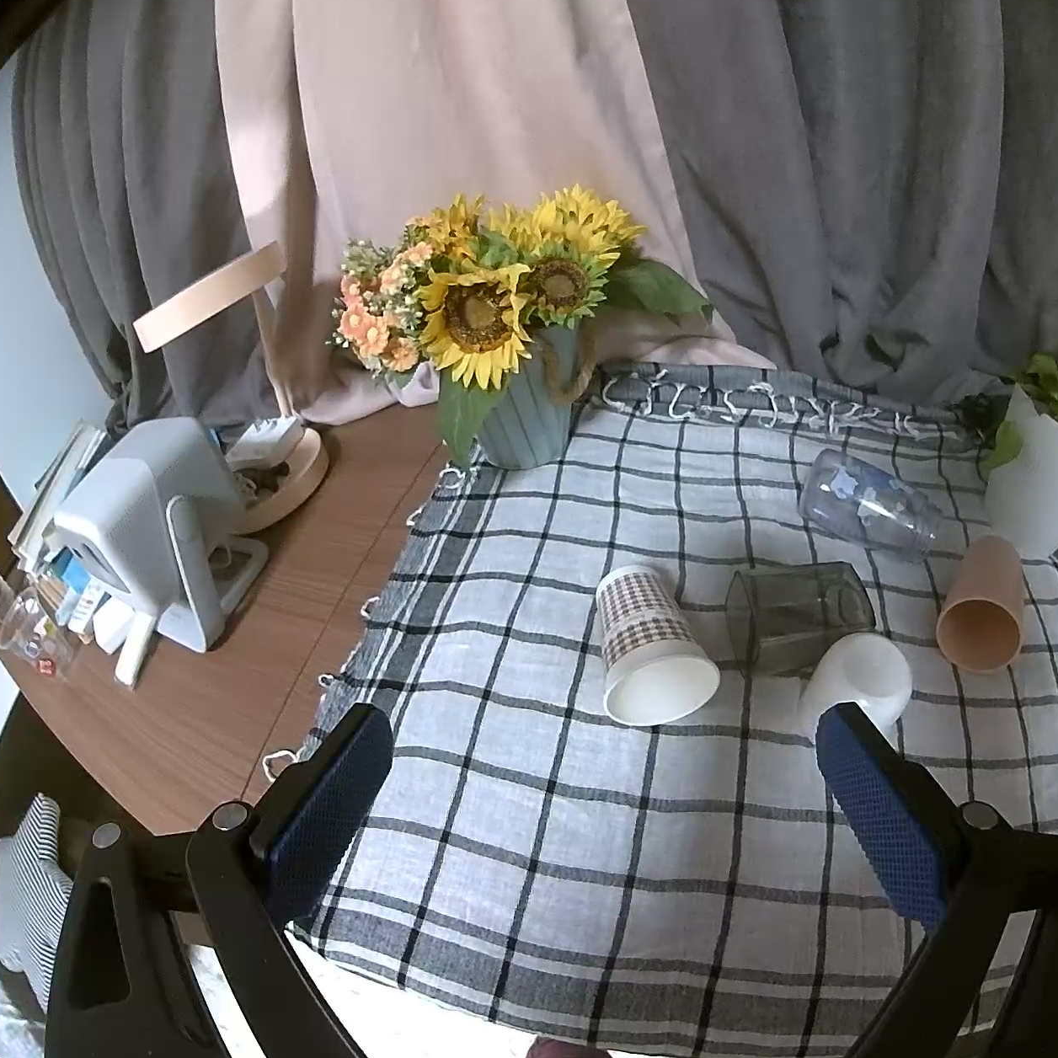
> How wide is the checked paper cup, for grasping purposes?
The real-world width of the checked paper cup is close to 0.058 meters.
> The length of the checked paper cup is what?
Along its longest axis, the checked paper cup measures 0.107 meters.
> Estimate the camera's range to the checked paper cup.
The camera sees the checked paper cup at a depth of 0.300 meters.
